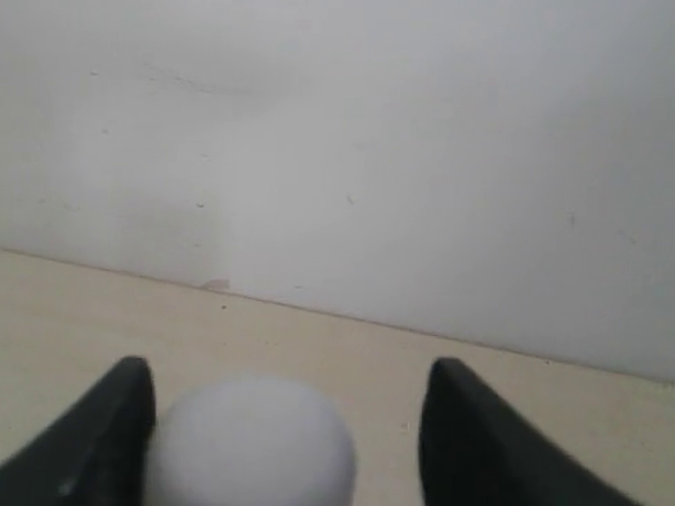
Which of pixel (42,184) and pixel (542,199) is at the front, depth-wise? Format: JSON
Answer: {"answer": "pixel (542,199)"}
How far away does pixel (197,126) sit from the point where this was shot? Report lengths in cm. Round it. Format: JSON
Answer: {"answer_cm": 40}
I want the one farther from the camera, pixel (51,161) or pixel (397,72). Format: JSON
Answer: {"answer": "pixel (51,161)"}
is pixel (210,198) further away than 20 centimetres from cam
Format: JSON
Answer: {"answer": true}
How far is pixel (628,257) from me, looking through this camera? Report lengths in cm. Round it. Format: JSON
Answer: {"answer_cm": 39}
